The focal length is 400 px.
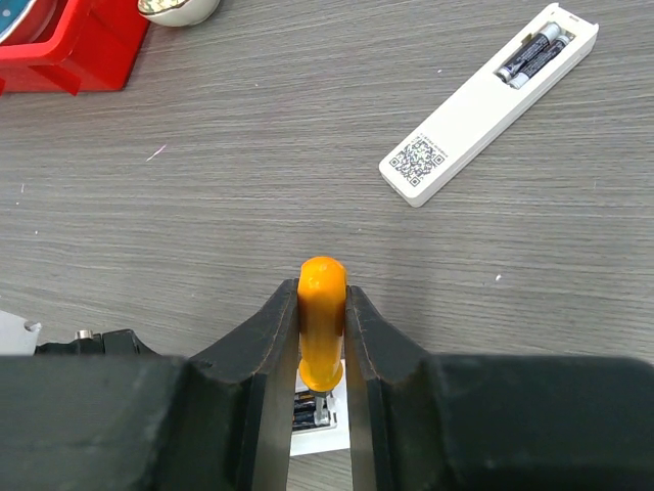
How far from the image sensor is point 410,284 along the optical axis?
0.824 feet

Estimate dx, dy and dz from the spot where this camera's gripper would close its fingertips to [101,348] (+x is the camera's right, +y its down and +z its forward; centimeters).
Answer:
(-8.9, 2.4, 1.2)

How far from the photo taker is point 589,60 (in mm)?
247

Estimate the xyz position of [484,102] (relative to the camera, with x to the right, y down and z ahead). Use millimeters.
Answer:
(96, -87, 243)

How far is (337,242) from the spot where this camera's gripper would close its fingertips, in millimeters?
129

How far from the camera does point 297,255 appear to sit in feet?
0.936

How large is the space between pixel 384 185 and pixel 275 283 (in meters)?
0.103

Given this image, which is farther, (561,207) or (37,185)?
(37,185)

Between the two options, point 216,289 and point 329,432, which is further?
point 216,289

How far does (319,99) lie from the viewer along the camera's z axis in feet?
1.032

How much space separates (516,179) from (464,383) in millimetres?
242

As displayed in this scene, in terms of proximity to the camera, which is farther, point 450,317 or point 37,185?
point 37,185

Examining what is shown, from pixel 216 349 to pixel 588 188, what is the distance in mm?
232

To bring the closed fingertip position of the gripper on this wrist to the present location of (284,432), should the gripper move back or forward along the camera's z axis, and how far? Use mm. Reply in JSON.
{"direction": "back", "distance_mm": 64}

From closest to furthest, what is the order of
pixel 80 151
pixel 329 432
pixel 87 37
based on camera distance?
pixel 329 432 < pixel 87 37 < pixel 80 151

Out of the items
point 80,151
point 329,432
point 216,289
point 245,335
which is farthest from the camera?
point 80,151

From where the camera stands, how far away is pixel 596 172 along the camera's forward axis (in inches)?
9.02

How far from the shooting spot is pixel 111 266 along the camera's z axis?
0.349 metres

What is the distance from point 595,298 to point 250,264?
0.718ft

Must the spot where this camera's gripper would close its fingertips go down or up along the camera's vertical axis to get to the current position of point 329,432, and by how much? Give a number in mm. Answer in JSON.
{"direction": "down", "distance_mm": 90}

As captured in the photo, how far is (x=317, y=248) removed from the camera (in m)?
0.281

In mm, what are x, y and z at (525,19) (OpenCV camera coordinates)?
(134, -153, 270)

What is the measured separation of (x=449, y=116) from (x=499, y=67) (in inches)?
1.72

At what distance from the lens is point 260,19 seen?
36.3cm

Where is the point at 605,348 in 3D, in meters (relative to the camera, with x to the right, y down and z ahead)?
(0.144, 0.054, 0.206)

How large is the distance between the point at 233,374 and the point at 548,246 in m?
0.215

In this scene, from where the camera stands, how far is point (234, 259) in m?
0.304
